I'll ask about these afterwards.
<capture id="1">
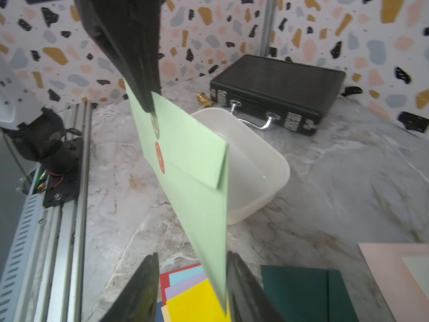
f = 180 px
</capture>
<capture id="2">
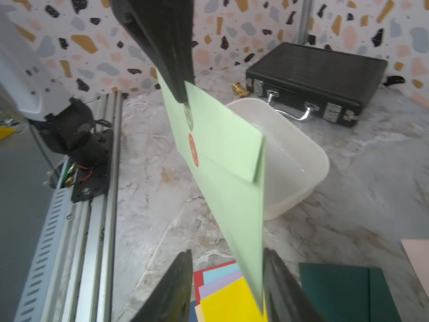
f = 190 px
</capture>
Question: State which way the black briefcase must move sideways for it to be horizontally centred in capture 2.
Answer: left

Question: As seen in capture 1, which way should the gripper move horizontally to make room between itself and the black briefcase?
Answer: left

